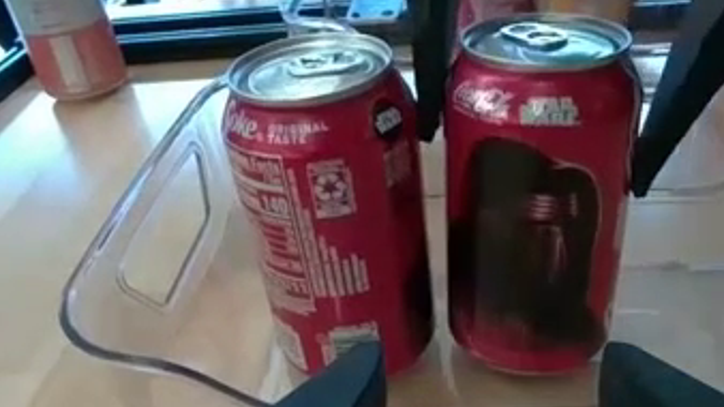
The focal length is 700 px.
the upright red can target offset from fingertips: 31 mm right, 0 mm up and 113 mm forward
